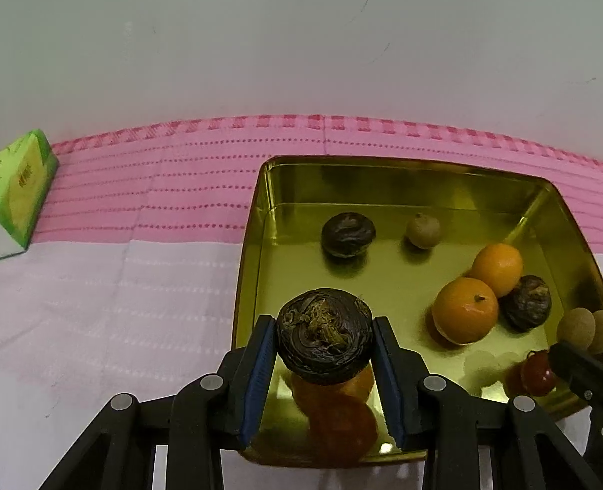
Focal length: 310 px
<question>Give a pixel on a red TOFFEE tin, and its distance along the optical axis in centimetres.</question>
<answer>No red TOFFEE tin in view, so I can't say.</answer>
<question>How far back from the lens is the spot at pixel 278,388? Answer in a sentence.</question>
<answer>As far as I can tell, the spot at pixel 278,388 is 16.0 centimeters from the camera.</answer>
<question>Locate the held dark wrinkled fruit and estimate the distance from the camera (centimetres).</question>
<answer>325,336, 10.4 centimeters</answer>
